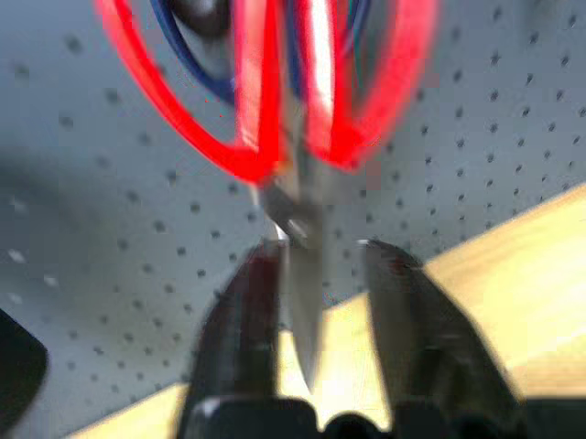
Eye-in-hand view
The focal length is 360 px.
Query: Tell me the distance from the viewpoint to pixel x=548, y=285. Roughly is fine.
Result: 26 cm
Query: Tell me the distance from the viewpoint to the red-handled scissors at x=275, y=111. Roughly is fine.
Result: 11 cm
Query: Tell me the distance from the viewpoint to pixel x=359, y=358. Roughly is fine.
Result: 28 cm
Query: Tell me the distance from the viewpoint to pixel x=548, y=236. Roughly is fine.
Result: 29 cm
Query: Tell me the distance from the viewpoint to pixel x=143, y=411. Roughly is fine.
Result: 32 cm
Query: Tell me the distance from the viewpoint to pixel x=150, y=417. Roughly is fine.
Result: 31 cm
